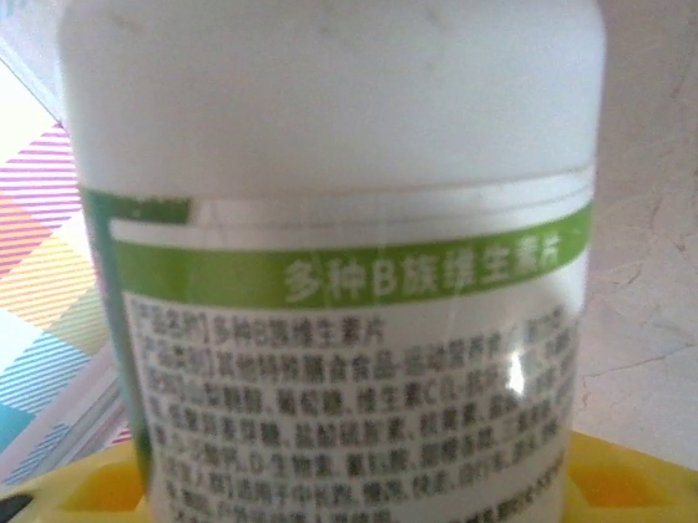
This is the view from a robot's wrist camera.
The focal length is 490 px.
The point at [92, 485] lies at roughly 0.07 m from the camera.
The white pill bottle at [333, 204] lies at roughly 0.04 m from the camera.
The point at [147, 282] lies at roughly 0.05 m from the camera.
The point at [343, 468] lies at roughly 0.05 m from the camera.
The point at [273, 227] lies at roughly 0.04 m from the camera.
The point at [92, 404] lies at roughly 0.67 m from the camera.
